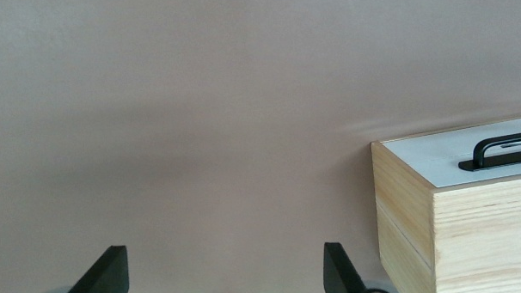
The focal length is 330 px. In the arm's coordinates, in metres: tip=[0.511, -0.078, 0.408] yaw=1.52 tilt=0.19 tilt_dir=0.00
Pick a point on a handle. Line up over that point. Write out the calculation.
Handle: at (480, 163)
Where the gripper would land: (239, 95)
Gap right in the image ≈ 0.310 m
Gap up in the image ≈ -0.063 m
Image right, in the arm's axes = (cos(yaw), sin(yaw)) = (cos(1.52), sin(1.52)) = (0.051, 0.999)
Image up, in the arm's axes = (-sin(yaw), cos(yaw)) = (-0.999, 0.051)
Move = gap right · image right + gap up · image up = 0.310 · (0.051, 0.999) + (-0.063) · (-0.999, 0.051) = (0.079, 0.306) m
Goal = tip + move = (0.511, -0.078) + (0.079, 0.306) = (0.590, 0.228) m
Distance to move = √(0.079² + 0.306²) = 0.316 m
Lined up before the move (within 0.02 m)? 0.316 ≥ 0.02, so no
